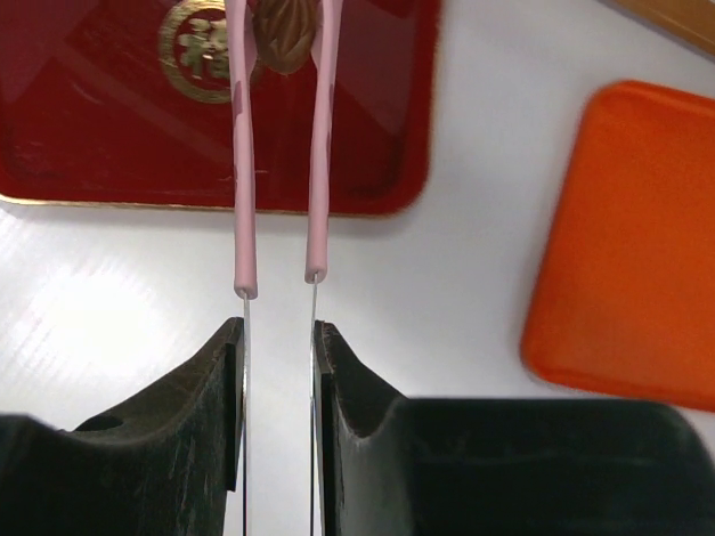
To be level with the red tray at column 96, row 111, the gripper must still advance 15.1 cm.
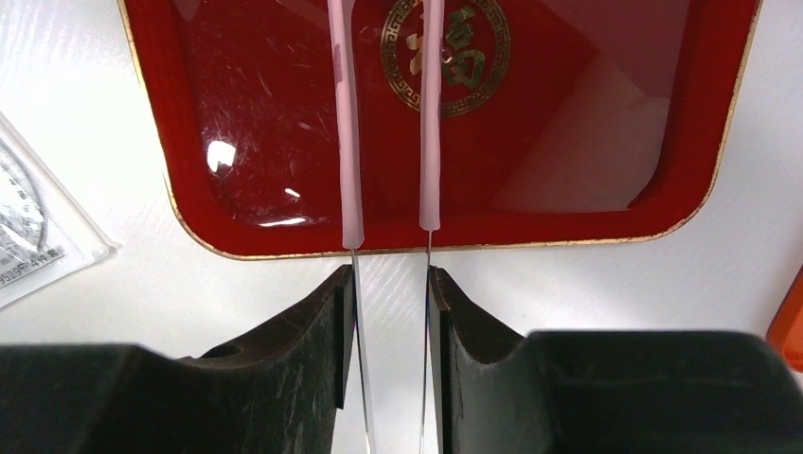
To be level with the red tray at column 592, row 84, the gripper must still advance 8.5 cm.
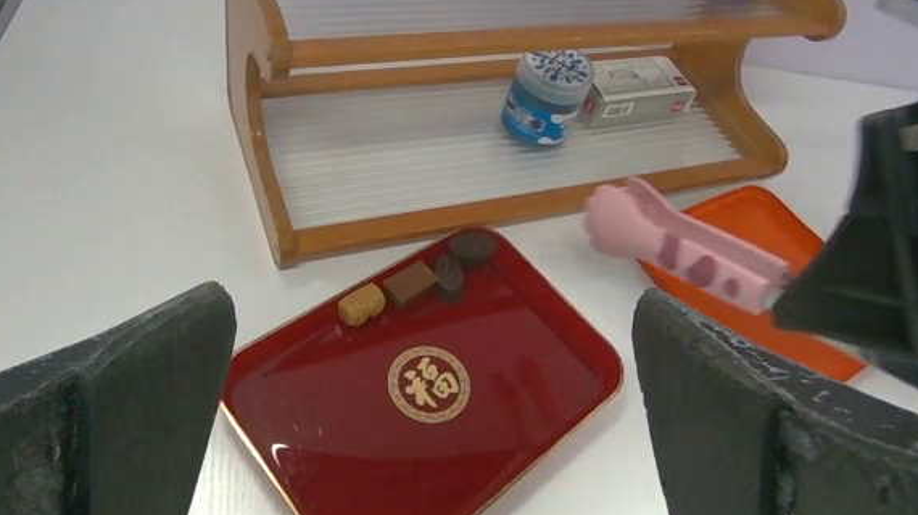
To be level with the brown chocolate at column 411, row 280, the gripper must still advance 20.0 cm.
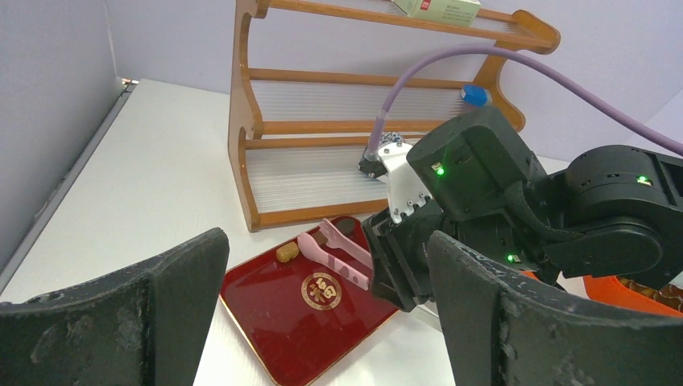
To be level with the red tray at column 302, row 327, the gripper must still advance 6.3 cm.
